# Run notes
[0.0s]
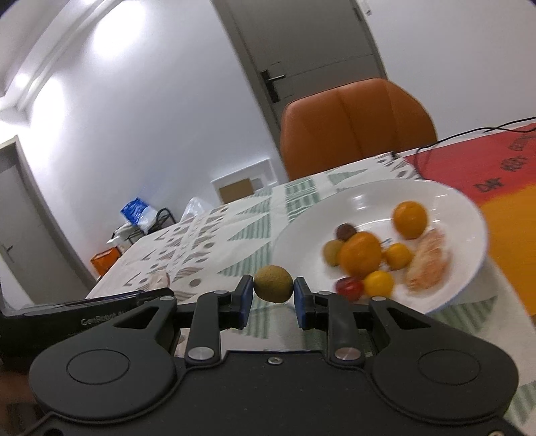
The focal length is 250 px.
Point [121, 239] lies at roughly 184 centimetres from the camera.
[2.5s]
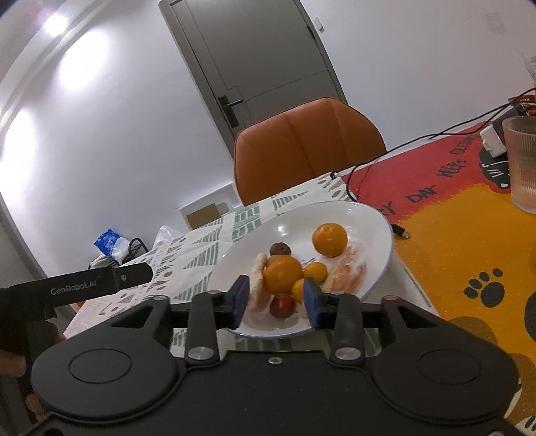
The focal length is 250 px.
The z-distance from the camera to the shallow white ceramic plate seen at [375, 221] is 25 centimetres.
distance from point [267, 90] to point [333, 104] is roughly 93 centimetres
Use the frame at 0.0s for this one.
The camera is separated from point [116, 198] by 190 centimetres.
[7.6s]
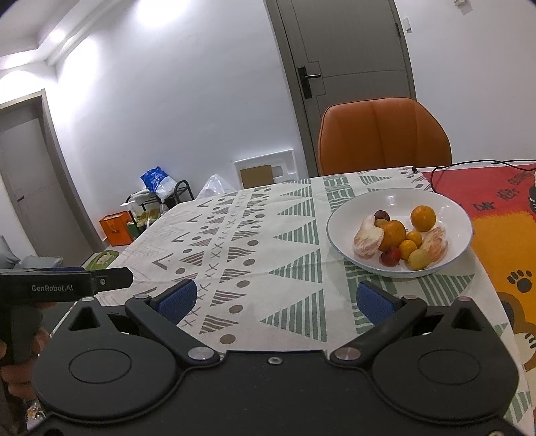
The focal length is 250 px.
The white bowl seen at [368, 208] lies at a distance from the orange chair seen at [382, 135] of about 53 centimetres.
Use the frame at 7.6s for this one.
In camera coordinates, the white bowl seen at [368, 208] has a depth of 38 centimetres.
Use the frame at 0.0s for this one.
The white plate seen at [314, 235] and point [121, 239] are 207 centimetres apart.
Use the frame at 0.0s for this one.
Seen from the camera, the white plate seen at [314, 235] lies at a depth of 28 centimetres.
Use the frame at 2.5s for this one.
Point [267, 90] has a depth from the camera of 149 centimetres.
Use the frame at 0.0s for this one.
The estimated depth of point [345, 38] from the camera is 124 centimetres.
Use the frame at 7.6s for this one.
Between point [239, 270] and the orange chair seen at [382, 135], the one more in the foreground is point [239, 270].
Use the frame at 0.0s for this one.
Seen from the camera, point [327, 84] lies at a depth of 141 centimetres.
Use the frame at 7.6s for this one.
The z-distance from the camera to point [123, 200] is 221 centimetres.
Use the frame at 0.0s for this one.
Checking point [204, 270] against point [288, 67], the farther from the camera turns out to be point [288, 67].
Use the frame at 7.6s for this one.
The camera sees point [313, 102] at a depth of 156 centimetres.
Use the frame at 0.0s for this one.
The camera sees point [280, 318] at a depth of 22 centimetres.
